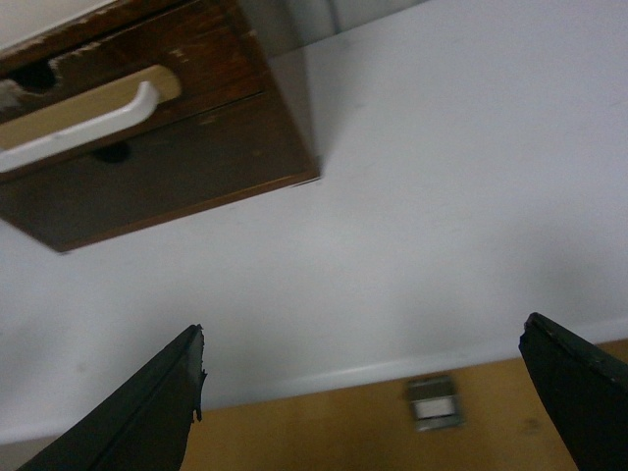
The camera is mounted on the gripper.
range to the spot at pixel [248, 170] ... 15.8in.
range to the spot at pixel [539, 190] ... 13.4in.
range to the spot at pixel [483, 318] ... 11.6in.
range to the spot at pixel [107, 327] ... 15.8in.
